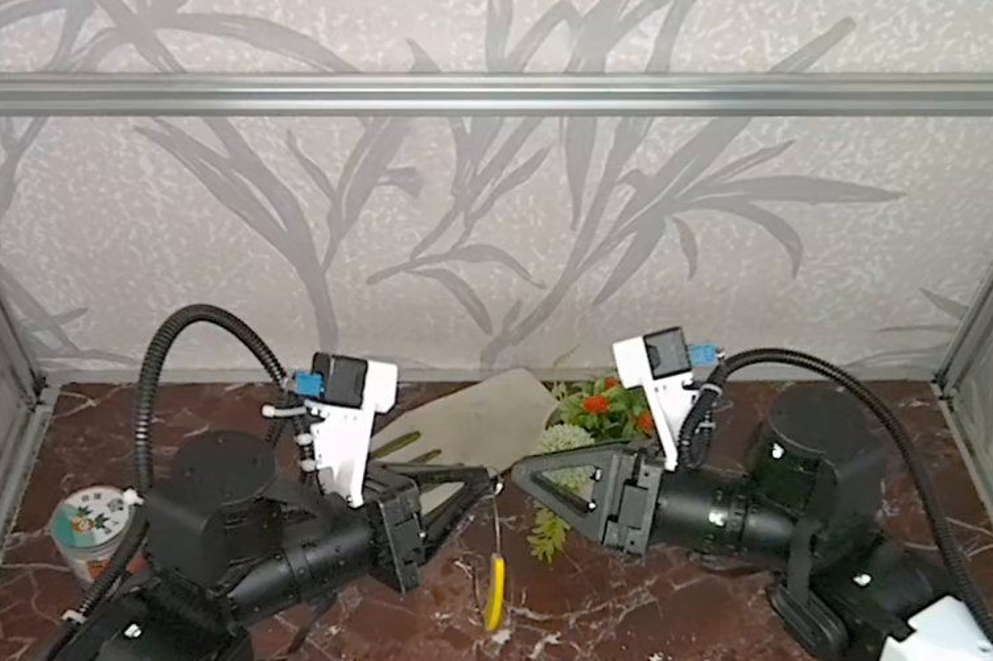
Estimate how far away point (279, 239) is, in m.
1.134
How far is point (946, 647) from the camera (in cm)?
53.1
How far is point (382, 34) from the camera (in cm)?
94.7
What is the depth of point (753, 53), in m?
0.968
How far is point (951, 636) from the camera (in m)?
0.535
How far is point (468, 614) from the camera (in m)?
1.024
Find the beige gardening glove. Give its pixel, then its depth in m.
(487, 421), 1.195 m
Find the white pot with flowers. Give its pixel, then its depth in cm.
(592, 412), 99.6 cm
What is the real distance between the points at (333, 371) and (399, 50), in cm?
51.3
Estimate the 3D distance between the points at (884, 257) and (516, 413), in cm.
47.5
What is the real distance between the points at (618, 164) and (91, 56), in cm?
55.3
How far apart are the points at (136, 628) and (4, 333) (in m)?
0.794
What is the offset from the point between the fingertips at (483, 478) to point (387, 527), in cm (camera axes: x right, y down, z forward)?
-6.0, 2.8, -8.7
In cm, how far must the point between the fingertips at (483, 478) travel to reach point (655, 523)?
11.9
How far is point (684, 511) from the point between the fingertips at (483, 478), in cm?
13.5
